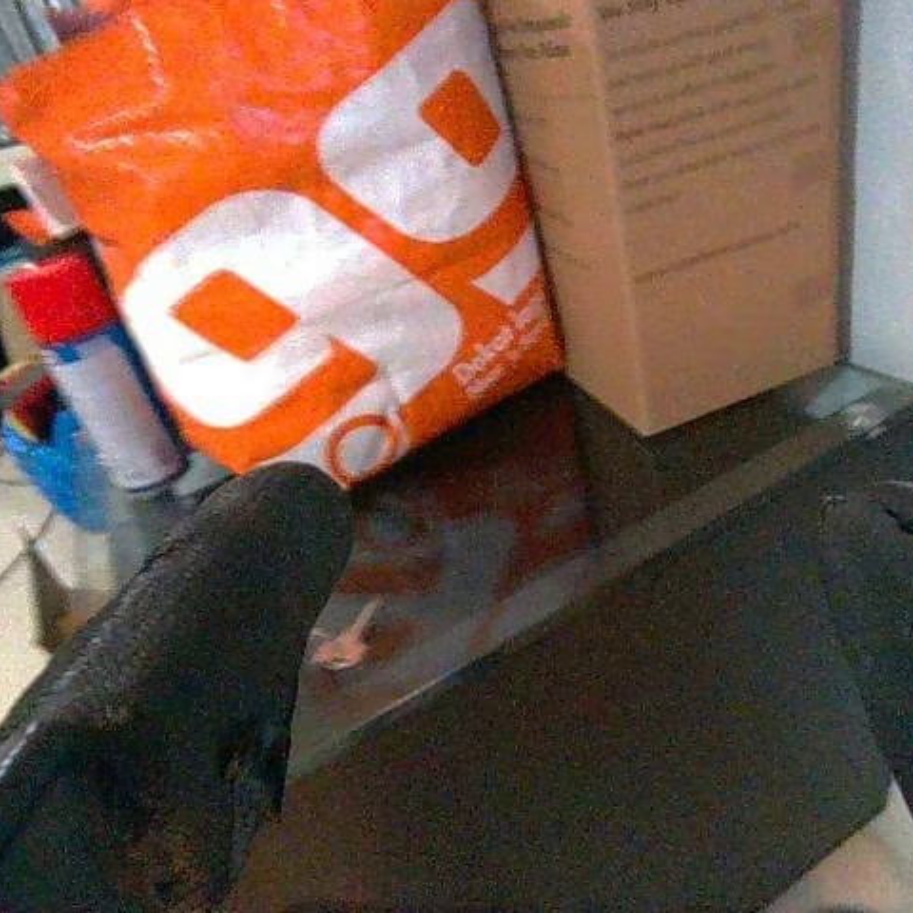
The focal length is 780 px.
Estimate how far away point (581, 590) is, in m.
0.462
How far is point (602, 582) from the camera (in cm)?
46.4
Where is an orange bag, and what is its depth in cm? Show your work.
Position in the image: (305, 229)
Endpoints: (118, 306), (501, 87)
Apparent size = √((501 − 118)² + (306 − 87)²) = 441 px
Physical size ≈ 30.1 cm
Distance from the camera = focal length × physical size / apparent size = 780 × 30.1 / 441 = 53.2 cm
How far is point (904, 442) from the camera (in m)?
0.562
